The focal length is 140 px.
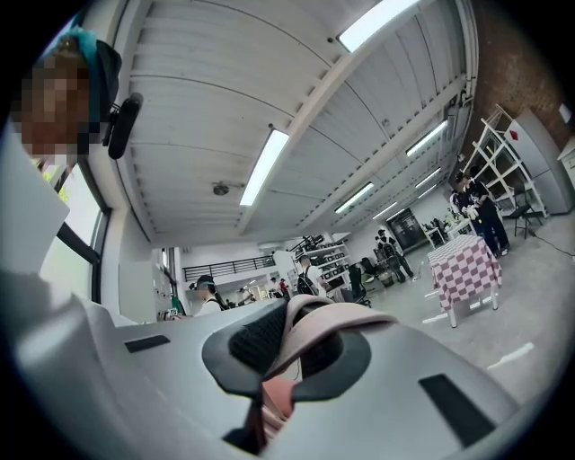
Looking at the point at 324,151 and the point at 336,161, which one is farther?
the point at 336,161

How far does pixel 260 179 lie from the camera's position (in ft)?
5.769

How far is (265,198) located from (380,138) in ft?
8.865

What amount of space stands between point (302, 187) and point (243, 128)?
5.614 feet

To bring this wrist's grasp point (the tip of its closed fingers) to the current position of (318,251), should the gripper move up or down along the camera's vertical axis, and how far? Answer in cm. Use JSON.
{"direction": "down", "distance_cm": 52.8}

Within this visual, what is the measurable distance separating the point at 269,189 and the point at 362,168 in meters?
2.196

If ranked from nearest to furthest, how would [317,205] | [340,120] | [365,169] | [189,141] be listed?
[189,141] < [340,120] < [365,169] < [317,205]

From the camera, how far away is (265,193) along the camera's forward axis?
2.648 m

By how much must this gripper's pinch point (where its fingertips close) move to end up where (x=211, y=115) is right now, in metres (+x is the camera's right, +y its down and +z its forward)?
(-0.849, -1.325, 0.997)

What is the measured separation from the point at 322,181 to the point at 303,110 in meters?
1.712

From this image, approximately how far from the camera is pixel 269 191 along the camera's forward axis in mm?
2652

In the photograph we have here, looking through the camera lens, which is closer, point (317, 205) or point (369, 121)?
point (369, 121)

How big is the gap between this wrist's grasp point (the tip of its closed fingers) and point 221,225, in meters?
3.355

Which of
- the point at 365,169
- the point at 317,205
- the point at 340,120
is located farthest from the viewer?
the point at 317,205

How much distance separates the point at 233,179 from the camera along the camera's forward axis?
6.701 feet

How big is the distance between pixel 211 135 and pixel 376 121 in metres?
2.625

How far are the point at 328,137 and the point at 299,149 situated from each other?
1.698 ft

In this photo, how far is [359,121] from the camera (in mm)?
1717

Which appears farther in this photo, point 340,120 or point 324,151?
point 324,151

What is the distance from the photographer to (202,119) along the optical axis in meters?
1.093

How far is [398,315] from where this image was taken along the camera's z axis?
180.8 centimetres

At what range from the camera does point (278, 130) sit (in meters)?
1.234

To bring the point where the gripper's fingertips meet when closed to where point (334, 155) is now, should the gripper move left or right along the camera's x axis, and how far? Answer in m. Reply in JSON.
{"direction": "right", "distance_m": 0.857}

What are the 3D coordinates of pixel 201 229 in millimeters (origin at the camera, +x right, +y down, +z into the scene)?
(-2059, -36, 2868)

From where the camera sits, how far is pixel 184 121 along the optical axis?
1020 millimetres

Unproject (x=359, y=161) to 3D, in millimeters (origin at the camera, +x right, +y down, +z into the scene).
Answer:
(1561, -1554, 2637)

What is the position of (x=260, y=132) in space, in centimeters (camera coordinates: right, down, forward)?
(-38.2, -127.9, 151.8)
